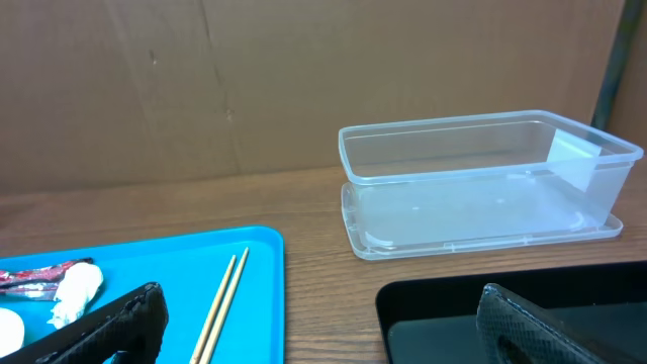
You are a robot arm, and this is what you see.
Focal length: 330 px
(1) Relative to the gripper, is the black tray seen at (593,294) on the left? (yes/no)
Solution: no
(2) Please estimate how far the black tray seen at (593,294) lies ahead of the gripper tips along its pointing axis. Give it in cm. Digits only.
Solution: 15.6
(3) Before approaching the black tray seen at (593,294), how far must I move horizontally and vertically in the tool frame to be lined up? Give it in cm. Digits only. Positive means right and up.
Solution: 24.8, -14.6
